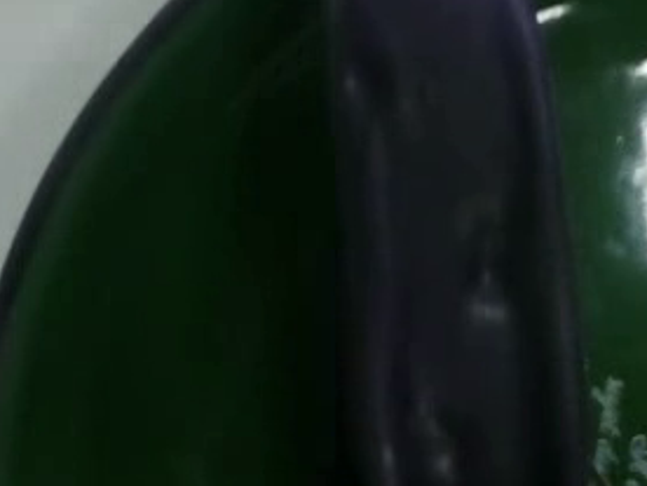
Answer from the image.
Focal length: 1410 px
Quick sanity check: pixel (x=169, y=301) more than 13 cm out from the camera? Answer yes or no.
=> yes
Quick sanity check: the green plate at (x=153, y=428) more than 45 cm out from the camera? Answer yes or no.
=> no
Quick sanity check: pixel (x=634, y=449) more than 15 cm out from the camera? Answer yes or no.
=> yes
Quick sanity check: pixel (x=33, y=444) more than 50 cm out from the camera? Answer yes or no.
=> no
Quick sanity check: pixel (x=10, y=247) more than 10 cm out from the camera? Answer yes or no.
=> yes
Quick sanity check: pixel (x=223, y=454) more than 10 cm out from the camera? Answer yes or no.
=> yes
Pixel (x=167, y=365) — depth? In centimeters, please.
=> roughly 23.7 cm
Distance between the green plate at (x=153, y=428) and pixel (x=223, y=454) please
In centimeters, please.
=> roughly 1.3 cm
